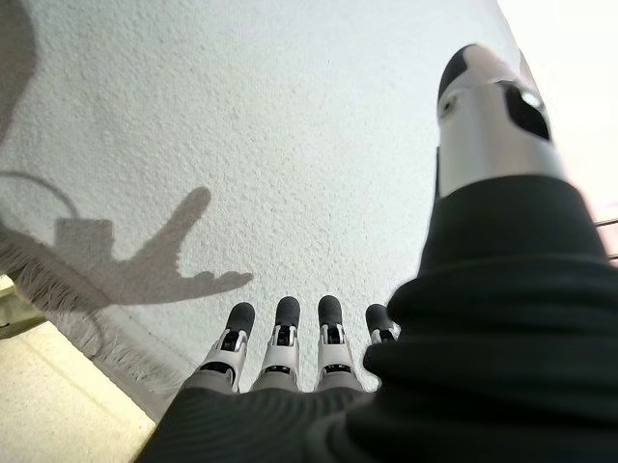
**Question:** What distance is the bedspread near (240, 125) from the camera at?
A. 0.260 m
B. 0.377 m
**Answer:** A

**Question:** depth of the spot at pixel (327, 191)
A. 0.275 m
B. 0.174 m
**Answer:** A

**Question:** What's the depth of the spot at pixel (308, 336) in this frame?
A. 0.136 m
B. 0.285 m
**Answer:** B

